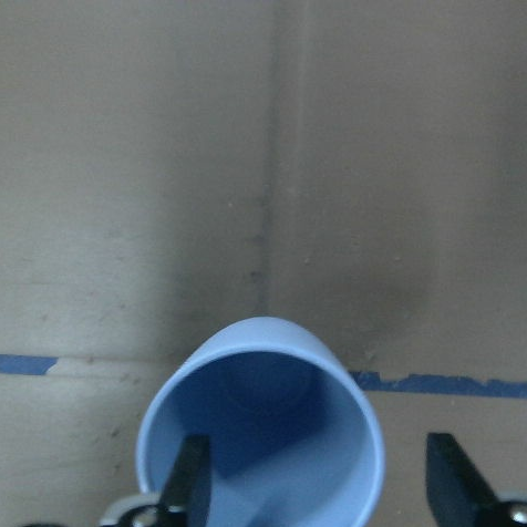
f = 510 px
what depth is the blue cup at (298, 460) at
22.0 cm
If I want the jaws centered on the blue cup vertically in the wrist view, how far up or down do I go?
3.1 cm down
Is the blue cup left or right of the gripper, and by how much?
0.6 cm to the left
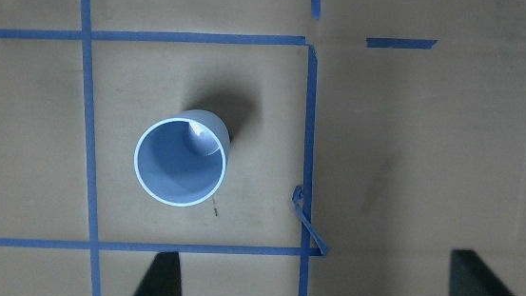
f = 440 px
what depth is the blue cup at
47.2 cm
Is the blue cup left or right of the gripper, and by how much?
12.1 cm to the left
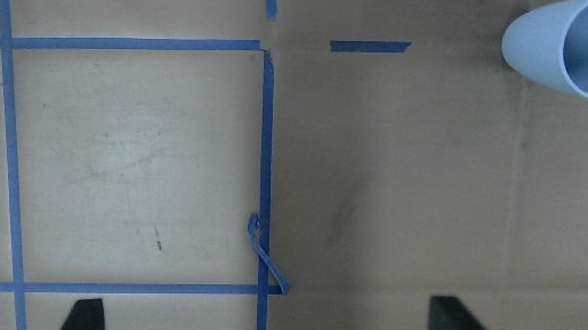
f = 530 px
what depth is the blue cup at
39.7 cm
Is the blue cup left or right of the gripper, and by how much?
22.7 cm to the right
